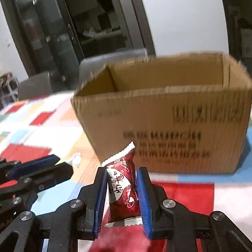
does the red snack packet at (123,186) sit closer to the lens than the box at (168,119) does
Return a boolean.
True
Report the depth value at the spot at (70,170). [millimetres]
151 millimetres.
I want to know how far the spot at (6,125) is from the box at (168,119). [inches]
31.6 inches.
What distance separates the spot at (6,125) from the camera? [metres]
0.675 metres.
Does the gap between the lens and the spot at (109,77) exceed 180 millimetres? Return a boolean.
True
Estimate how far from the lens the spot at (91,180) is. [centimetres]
29.4 centimetres.
